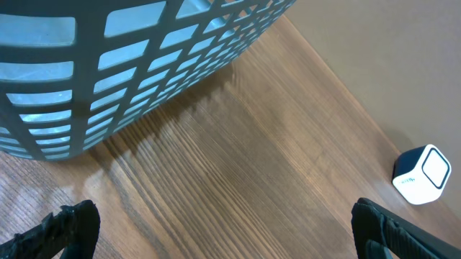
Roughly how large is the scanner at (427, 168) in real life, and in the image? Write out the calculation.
True size ≈ 13.8 cm
Opposite edges: (399, 193), (443, 155)
Apparent size = sqrt((443 - 399)^2 + (193 - 155)^2) = 58 px
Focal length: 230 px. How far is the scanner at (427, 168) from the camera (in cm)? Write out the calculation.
Depth = focal length * true size / apparent size = 230 * 13.8 / 58 = 54.7 cm
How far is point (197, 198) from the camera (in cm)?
29.7
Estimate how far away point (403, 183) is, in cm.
54.6
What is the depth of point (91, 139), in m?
0.225
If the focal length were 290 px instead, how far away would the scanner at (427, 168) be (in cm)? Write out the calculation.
Depth = focal length * true size / apparent size = 290 * 13.8 / 58 = 69.0 cm
